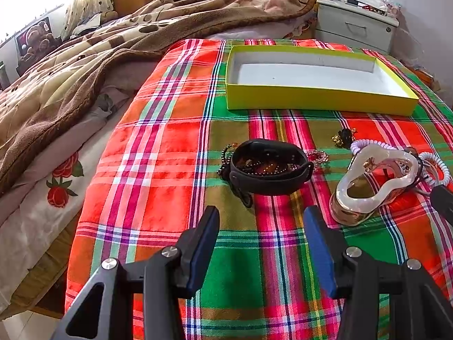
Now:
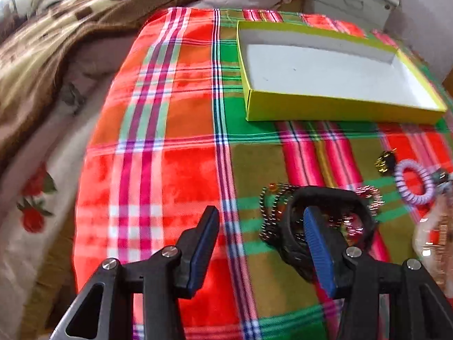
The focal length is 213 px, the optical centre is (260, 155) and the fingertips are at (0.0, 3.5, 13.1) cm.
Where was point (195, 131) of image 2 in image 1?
[190, 115]
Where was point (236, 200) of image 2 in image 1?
[208, 152]
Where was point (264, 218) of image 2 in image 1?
[223, 162]
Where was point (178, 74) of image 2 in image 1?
[186, 83]
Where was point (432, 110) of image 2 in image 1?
[400, 97]
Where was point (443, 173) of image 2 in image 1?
[411, 152]
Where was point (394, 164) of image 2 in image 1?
[351, 139]
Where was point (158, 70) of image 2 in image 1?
[172, 81]
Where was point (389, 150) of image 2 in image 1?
[347, 129]
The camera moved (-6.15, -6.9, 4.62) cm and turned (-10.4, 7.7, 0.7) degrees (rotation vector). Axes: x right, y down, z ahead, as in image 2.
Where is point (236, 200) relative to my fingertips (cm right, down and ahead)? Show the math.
Same point in image 1: (208, 152)
Lens distortion: small
Corrected for the turn = (208, 152) rotated by (10.4, -7.7, -0.7) degrees = (175, 113)
Shift in y = 113 - 200 = -87 px
Pixels from centre = 113 - 155 = -42 px
Depth = (focal length × move down - pixels from centre × move ahead) / shift = (213 × (-6.9) - (-42) × 4.62) / (-87) = (-1469.7 - (-194.04)) / (-87) = -1275.66 / (-87) = 14.7 cm
Right of the camera = (x - centre x) × depth / focal length = (236 - 260) × 14.7 / 213 = -1.7 cm
Down from the camera = (y - centre y) × depth / focal length = (200 - 155) × 14.7 / 213 = 3.1 cm
From the fingertips = (right, down, depth) - fingertips = (-1.7, 3.1, 14.7) - (0.0, 3.5, 13.1) = (-1.7, -0.4, 1.6) cm
If I closed now, would that point be between the fingertips? no
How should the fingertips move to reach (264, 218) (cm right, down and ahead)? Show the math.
Same point in image 1: (223, 162)
Lens distortion: small
Corrected for the turn = (223, 162) rotated by (10.4, -7.7, -0.7) degrees = (192, 123)
Shift in y = 123 - 218 = -95 px
Pixels from centre = 123 - 155 = -32 px
Depth = (focal length × move down - pixels from centre × move ahead) / shift = (213 × (-6.9) - (-32) × 4.62) / (-95) = (-1469.7 - (-147.84)) / (-95) = -1321.86 / (-95) = 13.9 cm
Right of the camera = (x - centre x) × depth / focal length = (264 - 260) × 13.9 / 213 = 0.3 cm
Down from the camera = (y - centre y) × depth / focal length = (218 - 155) × 13.9 / 213 = 4.1 cm
From the fingertips = (right, down, depth) - fingertips = (0.3, 4.1, 13.9) - (0.0, 3.5, 13.1) = (0.3, 0.6, 0.8) cm
If I closed now, would that point be between the fingertips? maybe
